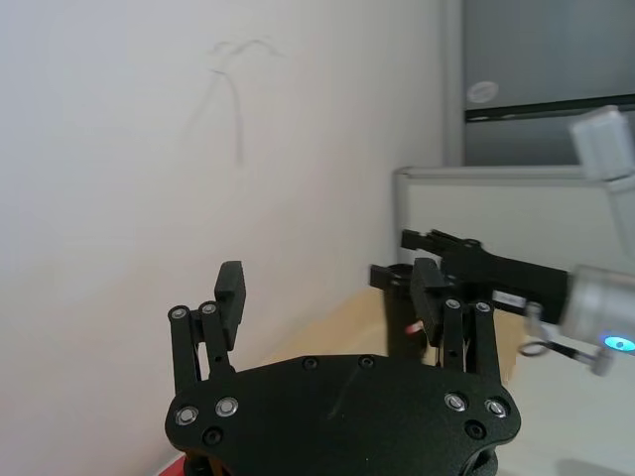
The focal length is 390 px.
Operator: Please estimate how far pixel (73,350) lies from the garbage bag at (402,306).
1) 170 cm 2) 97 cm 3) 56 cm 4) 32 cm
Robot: 4
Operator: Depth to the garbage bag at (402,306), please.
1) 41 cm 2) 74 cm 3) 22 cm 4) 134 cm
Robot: 1
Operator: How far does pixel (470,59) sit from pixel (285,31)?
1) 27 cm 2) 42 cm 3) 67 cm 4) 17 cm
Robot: 3
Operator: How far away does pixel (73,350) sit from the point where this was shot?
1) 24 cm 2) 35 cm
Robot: 2
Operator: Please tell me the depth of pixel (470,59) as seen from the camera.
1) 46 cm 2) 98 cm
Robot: 2
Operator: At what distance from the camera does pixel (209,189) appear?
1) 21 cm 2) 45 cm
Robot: 2
